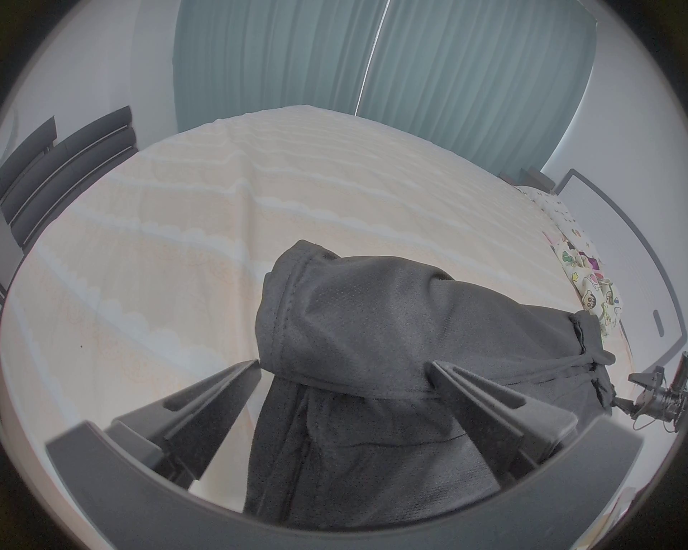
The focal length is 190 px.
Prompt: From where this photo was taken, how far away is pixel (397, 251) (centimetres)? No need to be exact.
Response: Roughly 16 centimetres.

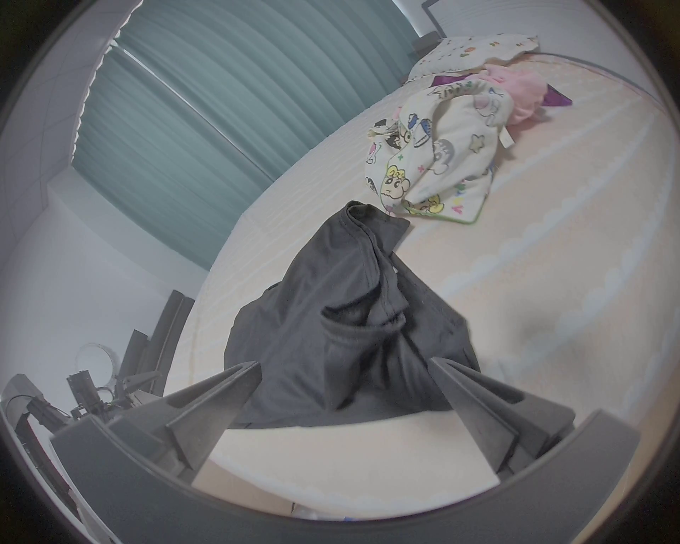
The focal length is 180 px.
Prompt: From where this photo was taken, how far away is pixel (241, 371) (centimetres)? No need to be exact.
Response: Roughly 7 centimetres.

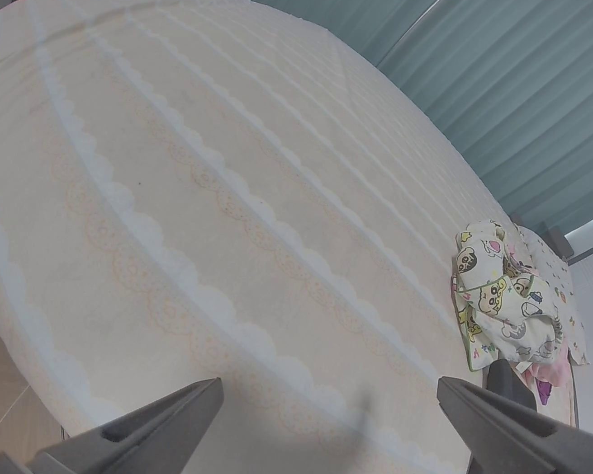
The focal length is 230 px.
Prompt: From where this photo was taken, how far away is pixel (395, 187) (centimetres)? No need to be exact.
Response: Roughly 31 centimetres.

